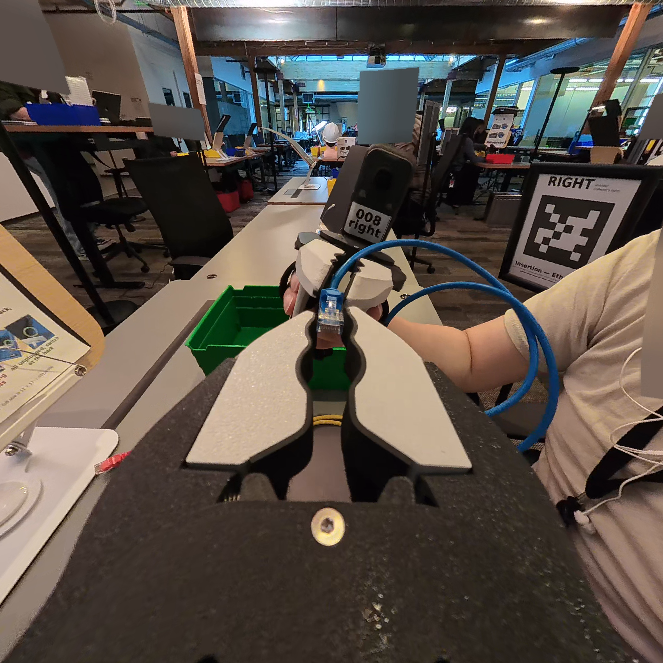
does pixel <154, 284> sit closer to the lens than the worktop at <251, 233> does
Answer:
no
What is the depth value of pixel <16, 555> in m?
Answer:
I'd say 0.29 meters.
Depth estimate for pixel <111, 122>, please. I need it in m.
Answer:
It's 2.14 meters away.
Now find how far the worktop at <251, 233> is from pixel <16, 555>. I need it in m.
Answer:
I'd say 1.27 meters.
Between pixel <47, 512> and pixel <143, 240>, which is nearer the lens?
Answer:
The closer one is pixel <47, 512>.
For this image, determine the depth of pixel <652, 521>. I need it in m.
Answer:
Approximately 0.25 meters.
